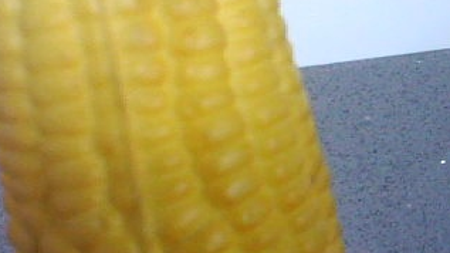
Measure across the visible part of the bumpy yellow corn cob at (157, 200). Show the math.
Actual size: about 4.4 cm
Edge pixels: (10, 230), (327, 166)
Size in pixels = sqrt((327 - 10)^2 + (230 - 166)^2) = 323 px
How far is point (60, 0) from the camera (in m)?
0.08
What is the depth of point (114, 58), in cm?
8.4
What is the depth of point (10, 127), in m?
0.09
